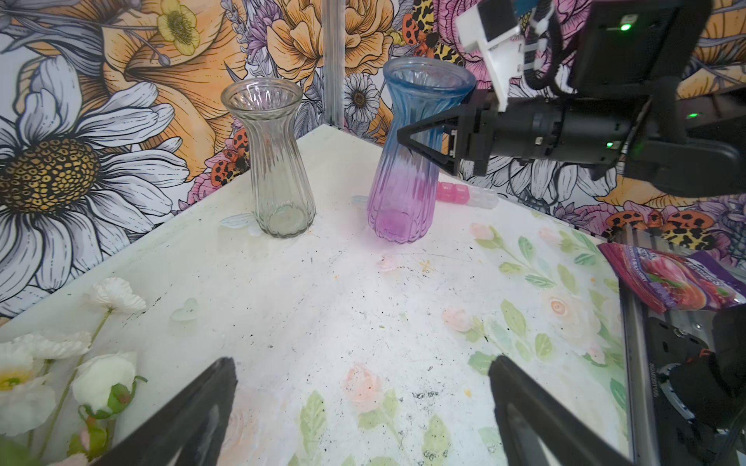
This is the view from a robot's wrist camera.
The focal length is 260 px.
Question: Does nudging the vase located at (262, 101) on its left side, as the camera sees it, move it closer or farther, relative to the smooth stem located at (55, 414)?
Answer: farther

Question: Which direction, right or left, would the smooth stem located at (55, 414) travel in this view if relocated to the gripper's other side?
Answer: right

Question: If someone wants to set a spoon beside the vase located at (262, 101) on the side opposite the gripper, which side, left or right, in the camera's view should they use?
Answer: left

